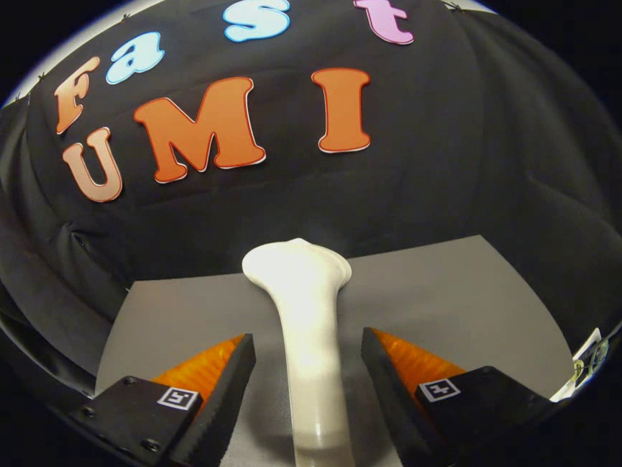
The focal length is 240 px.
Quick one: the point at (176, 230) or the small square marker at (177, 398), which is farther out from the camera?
Comparing the point at (176, 230) and the small square marker at (177, 398), the more distant object is the point at (176, 230).
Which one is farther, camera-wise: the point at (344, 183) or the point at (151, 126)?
Seen from the camera, of the point at (344, 183) and the point at (151, 126) the further one is the point at (344, 183).
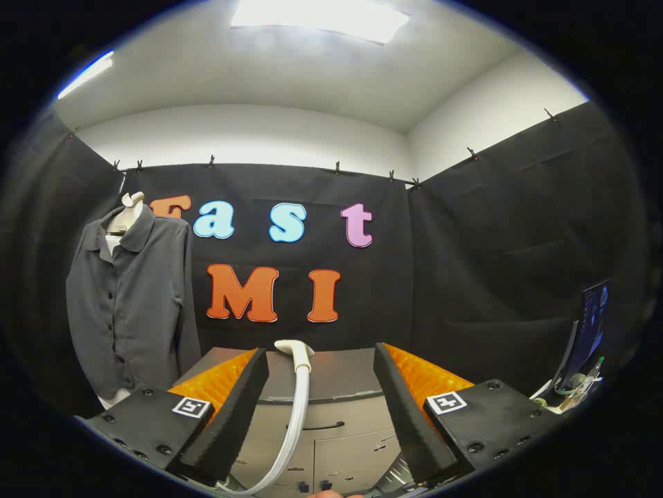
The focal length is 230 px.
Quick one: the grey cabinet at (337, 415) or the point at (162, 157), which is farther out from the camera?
Comparing the grey cabinet at (337, 415) and the point at (162, 157), the more distant object is the point at (162, 157).
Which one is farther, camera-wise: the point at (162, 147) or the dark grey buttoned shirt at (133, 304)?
Seen from the camera, of the point at (162, 147) and the dark grey buttoned shirt at (133, 304) the further one is the point at (162, 147).
